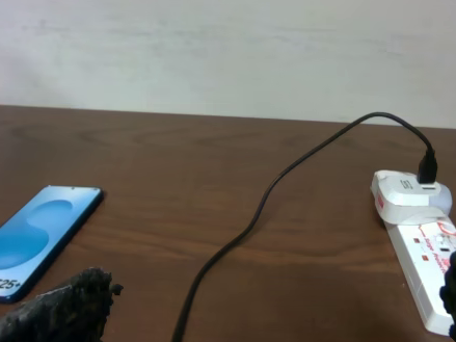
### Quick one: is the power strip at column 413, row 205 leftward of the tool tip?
nope

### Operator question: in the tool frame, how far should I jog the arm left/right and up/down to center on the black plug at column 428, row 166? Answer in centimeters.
16.4 centimeters right, 6.8 centimeters down

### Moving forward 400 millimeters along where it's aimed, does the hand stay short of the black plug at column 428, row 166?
nope

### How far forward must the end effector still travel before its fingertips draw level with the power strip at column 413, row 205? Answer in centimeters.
22.1 centimeters

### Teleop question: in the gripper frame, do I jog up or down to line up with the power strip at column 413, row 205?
down

